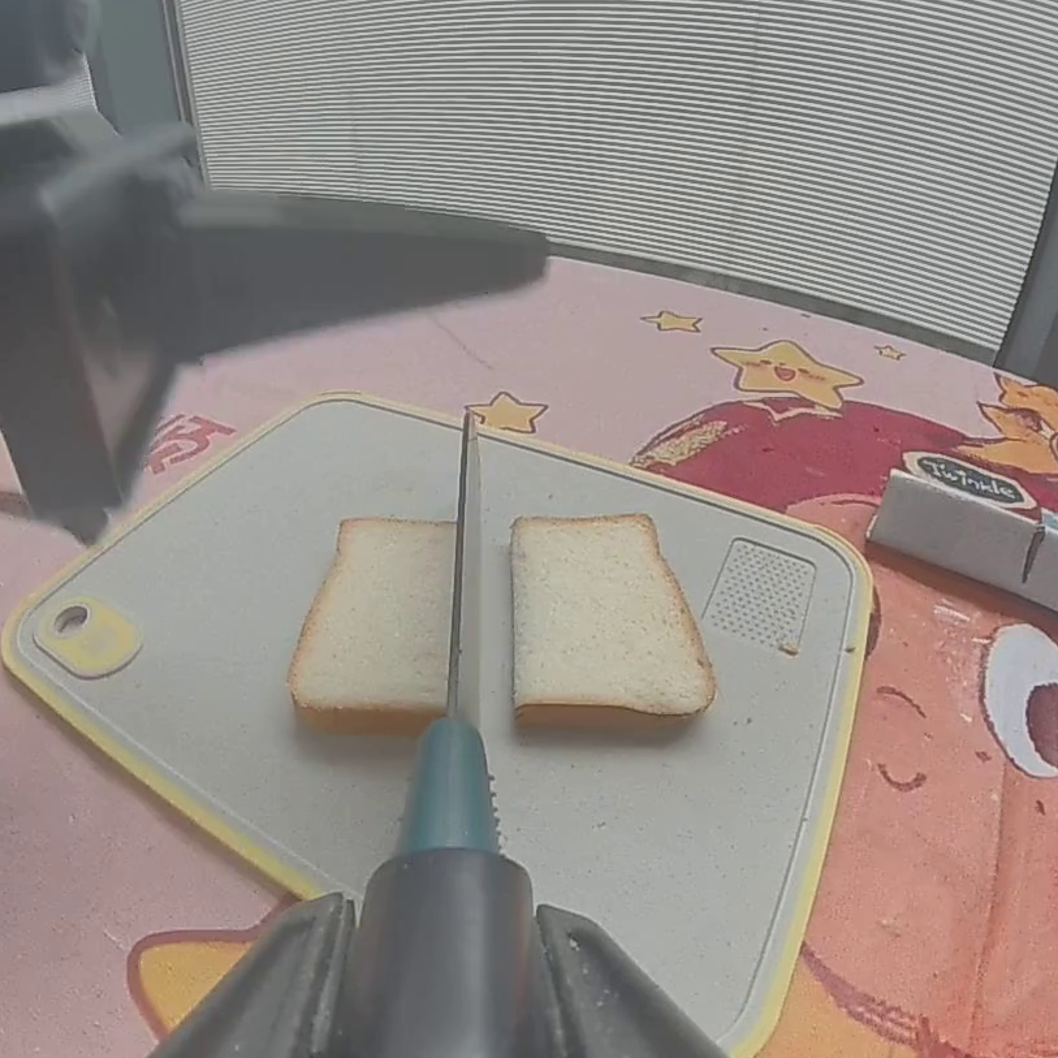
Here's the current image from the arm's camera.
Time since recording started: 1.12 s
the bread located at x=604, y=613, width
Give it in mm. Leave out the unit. 55
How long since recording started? 1.12 s
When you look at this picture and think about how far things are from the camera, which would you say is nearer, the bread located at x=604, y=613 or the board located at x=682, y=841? board
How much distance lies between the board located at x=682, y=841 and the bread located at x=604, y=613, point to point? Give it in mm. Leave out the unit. 70
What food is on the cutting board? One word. Bread
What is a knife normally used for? Cutting food
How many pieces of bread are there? Two pieces
